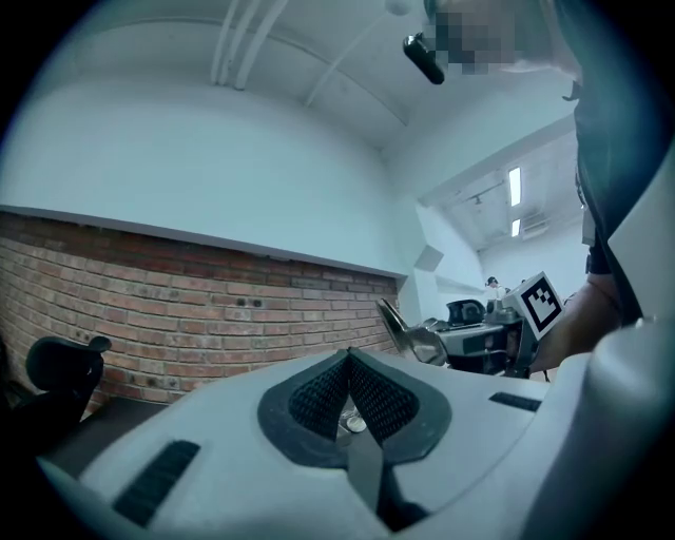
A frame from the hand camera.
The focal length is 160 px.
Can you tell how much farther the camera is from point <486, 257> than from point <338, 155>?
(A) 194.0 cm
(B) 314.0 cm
(B) 314.0 cm
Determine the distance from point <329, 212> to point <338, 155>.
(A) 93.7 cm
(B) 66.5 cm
(B) 66.5 cm
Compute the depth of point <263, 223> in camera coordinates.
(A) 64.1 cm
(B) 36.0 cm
(A) 64.1 cm
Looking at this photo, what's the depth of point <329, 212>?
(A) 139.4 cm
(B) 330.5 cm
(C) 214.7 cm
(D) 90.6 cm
(D) 90.6 cm
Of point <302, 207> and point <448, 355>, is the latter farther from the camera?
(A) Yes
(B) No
(B) No
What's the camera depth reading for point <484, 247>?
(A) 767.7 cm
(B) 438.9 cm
(B) 438.9 cm
